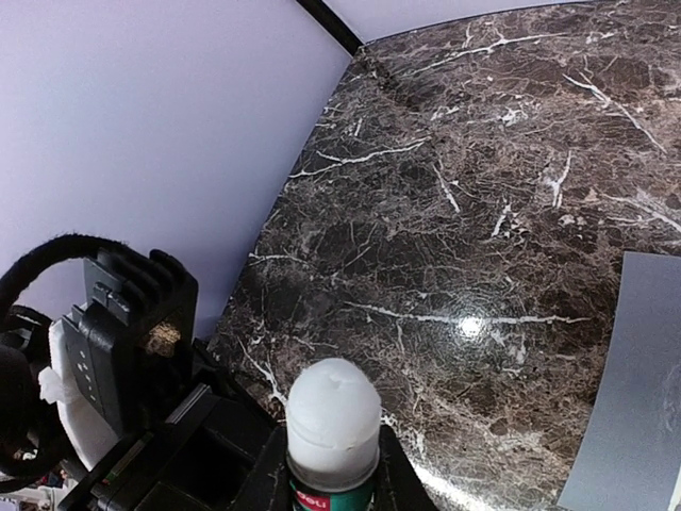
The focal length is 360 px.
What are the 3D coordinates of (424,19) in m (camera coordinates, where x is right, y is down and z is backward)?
(0.180, -0.455, -0.587)

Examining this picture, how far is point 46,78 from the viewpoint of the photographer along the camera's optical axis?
39.4 cm

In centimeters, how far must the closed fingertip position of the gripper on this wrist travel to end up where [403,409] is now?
27.3

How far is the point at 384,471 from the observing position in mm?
74

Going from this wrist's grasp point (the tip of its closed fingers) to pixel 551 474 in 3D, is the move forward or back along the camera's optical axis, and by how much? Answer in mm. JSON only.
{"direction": "forward", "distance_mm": 126}

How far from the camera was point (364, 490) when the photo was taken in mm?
74

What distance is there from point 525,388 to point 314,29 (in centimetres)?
76.7

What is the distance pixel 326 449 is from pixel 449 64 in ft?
1.90

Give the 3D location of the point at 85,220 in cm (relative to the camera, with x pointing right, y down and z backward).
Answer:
(-38.5, -5.5, -48.4)

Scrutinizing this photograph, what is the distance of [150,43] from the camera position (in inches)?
19.26

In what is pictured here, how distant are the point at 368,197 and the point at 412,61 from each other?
280mm

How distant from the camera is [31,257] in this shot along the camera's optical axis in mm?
67

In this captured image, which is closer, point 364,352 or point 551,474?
point 551,474

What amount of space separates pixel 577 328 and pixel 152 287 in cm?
31.1

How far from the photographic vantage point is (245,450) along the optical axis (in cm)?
12.5

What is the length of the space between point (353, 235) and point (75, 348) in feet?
1.40

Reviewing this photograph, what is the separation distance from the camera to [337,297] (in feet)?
1.51

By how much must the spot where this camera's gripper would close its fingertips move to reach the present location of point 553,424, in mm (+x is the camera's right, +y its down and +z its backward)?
(182, 85, -144)

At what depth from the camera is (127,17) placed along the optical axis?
45.0 cm

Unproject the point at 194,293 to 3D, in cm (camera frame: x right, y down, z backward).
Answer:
(-3.9, 1.1, -9.9)

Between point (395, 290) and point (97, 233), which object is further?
point (97, 233)

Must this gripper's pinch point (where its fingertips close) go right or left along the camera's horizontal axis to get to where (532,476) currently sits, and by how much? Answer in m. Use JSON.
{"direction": "right", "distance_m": 0.164}

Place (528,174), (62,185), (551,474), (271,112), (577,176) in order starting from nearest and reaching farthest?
(551,474)
(577,176)
(528,174)
(62,185)
(271,112)

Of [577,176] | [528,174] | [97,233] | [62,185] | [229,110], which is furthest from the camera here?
[229,110]

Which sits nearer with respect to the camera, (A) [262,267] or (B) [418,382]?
(B) [418,382]

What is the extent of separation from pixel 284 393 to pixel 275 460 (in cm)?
39.8

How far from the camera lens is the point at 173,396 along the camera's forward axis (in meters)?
0.10
